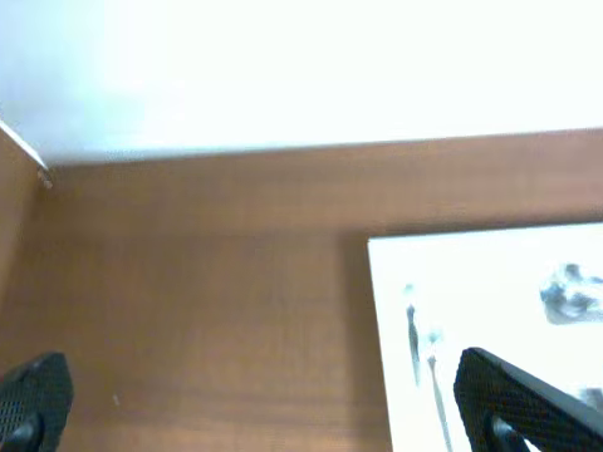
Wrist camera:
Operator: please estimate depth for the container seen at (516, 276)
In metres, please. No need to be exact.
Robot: The container seen at (516, 276) sits about 0.53 metres away.
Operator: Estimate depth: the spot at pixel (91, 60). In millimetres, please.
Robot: Looks like 504 millimetres.
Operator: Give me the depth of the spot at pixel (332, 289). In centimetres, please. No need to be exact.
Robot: It's about 55 centimetres away.
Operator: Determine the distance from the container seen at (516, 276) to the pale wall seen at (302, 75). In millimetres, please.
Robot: Close to 370 millimetres.
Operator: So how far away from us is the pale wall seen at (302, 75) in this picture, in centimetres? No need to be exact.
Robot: Estimated at 53 centimetres.
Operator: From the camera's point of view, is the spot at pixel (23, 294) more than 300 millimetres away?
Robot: yes
